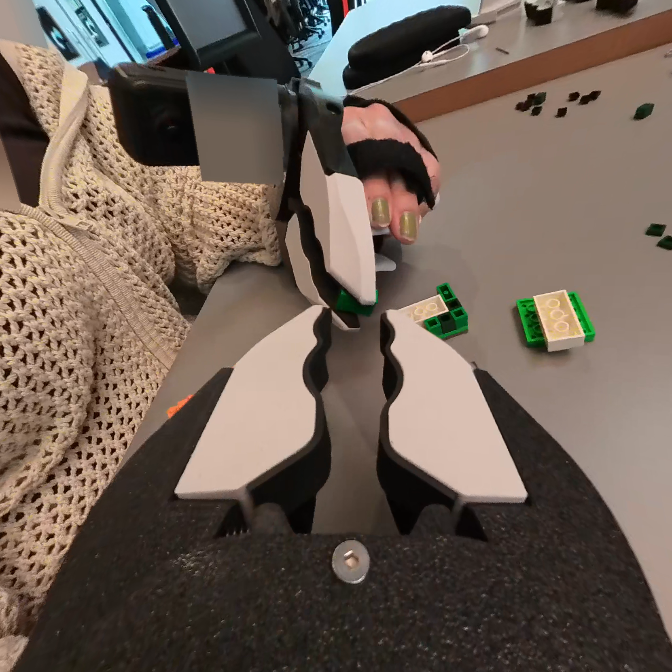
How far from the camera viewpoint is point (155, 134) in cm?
17.7

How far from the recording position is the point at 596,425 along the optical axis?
14.3 cm

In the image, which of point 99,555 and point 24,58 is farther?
point 24,58

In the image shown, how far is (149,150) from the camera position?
181 millimetres

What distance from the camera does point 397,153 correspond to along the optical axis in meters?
0.151

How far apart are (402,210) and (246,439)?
12.9 centimetres

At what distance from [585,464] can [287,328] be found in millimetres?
140

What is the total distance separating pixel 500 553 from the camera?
49 mm

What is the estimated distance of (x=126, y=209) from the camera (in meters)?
0.283

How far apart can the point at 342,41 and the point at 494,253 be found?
92.0cm

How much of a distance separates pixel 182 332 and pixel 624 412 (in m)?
0.322

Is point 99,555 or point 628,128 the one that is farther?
point 628,128

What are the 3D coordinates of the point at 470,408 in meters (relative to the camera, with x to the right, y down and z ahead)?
(0.034, 0.018, 0.080)

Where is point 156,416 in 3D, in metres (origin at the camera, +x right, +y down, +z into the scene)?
(-0.133, 0.060, 0.252)

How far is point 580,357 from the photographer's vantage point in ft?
0.539

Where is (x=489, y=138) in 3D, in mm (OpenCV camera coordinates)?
(164, -209, 336)

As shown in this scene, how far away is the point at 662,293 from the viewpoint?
16.9cm

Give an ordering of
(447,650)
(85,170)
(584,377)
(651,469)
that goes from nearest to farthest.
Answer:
(447,650), (651,469), (584,377), (85,170)

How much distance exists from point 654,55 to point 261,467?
542mm

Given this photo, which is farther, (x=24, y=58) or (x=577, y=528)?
(x=24, y=58)

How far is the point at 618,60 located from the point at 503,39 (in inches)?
6.07

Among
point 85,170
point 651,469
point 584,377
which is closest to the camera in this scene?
point 651,469

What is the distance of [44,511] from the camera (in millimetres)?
206
